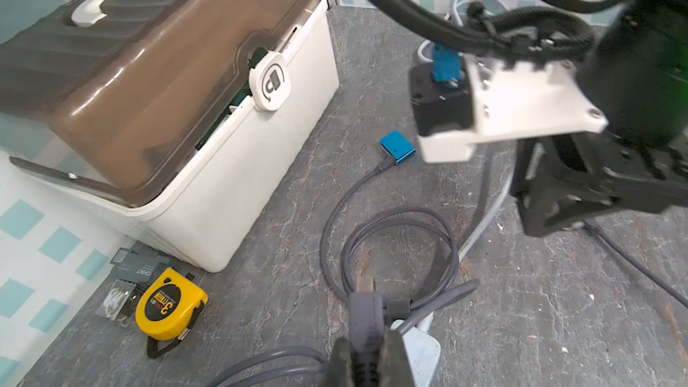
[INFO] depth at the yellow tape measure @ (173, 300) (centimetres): 34.3
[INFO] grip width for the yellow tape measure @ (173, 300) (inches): 2.3
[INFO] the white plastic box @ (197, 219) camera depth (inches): 12.6
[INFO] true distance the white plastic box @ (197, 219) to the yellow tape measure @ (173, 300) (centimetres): 8.7
